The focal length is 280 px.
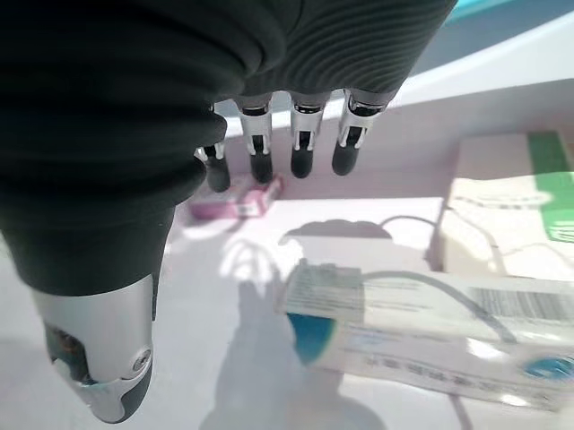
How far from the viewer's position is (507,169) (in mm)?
218
